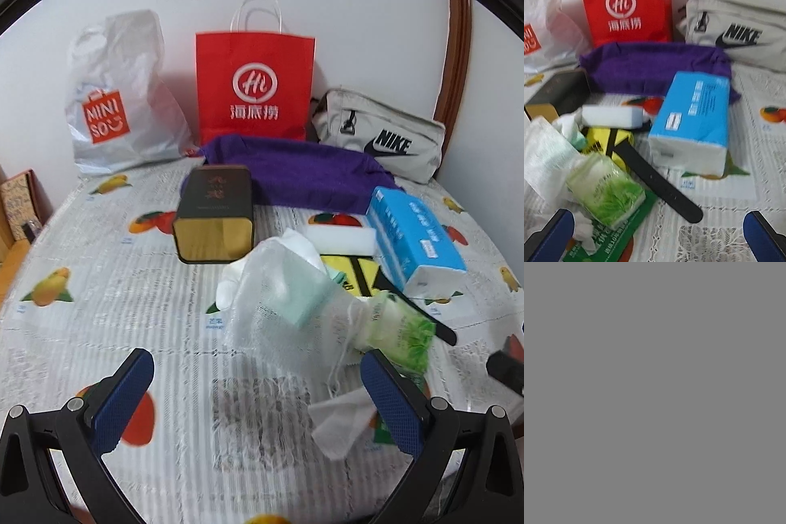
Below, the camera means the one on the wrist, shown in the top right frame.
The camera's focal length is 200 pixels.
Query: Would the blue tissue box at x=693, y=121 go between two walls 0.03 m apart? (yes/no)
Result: No
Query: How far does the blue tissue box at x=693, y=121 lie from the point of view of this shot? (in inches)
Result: The depth is 8.8 in.
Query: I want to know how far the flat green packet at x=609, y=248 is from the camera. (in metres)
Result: 0.186 m.
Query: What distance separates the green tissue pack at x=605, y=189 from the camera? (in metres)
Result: Close to 0.200 m.
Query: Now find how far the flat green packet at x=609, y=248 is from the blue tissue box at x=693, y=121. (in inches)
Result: I'd say 6.6 in.
